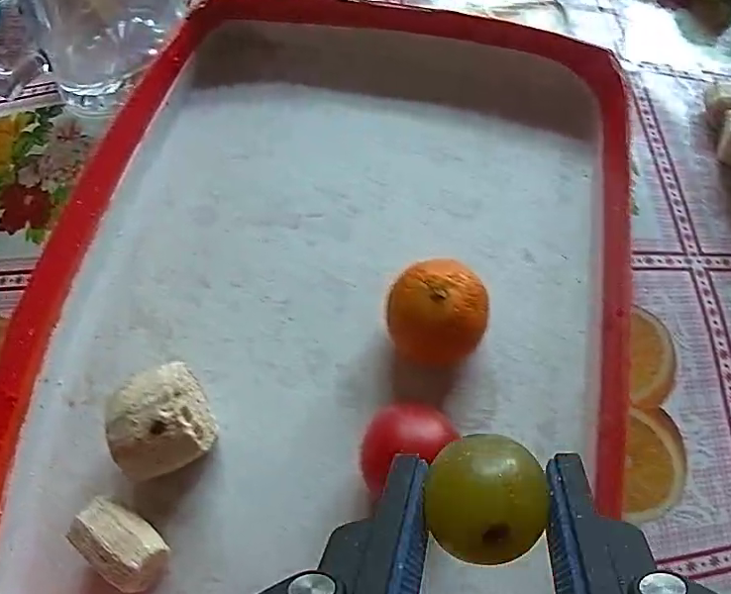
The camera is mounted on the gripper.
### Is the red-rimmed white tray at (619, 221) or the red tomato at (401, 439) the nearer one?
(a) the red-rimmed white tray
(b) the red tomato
b

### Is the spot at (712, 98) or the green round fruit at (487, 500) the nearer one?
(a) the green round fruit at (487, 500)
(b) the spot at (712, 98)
a

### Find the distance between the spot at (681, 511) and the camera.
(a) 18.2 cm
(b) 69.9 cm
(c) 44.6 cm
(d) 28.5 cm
a

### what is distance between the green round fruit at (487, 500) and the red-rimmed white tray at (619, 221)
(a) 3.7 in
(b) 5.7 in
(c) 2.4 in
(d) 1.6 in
b

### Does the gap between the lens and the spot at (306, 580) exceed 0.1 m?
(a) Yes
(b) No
b

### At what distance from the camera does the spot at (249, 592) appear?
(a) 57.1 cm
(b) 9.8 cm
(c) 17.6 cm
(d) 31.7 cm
c

